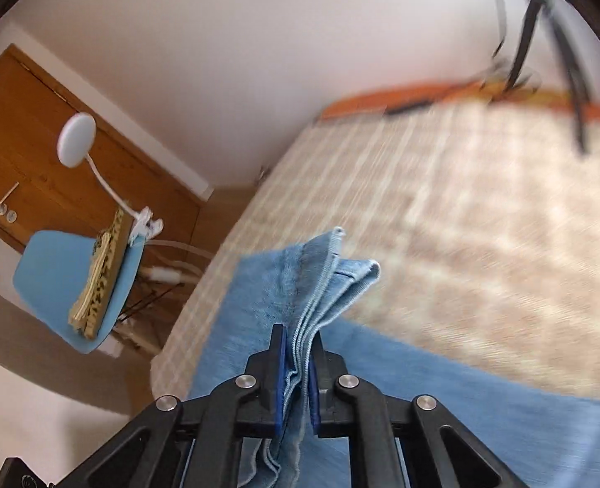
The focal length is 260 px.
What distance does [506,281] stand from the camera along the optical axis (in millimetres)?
138

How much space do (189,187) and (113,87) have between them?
85.7cm

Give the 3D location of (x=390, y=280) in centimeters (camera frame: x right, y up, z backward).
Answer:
(7.3, -2.9, -19.8)

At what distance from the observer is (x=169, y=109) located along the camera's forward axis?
85.6cm

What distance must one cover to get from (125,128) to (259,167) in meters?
0.982

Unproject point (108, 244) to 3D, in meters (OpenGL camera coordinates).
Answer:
(-0.527, 0.011, -0.563)

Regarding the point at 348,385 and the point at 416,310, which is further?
the point at 416,310

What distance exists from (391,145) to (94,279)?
731mm

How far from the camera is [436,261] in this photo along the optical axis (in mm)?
183

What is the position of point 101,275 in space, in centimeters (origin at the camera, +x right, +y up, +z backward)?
(-52.8, -7.1, -53.0)

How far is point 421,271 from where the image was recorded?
186mm

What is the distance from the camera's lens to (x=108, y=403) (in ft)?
3.230

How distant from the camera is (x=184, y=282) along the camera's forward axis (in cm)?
81.8

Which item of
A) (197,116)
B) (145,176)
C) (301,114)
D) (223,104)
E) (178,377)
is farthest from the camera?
(145,176)

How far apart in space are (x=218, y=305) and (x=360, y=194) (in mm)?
219

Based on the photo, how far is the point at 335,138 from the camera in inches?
14.92

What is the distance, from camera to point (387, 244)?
0.719 ft

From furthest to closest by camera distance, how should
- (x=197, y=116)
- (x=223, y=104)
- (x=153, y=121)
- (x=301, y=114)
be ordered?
(x=153, y=121), (x=197, y=116), (x=223, y=104), (x=301, y=114)

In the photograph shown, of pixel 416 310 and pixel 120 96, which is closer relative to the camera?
pixel 416 310

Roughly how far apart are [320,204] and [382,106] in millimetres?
226

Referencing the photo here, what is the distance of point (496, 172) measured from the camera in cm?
18.6

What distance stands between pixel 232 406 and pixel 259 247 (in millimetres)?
266
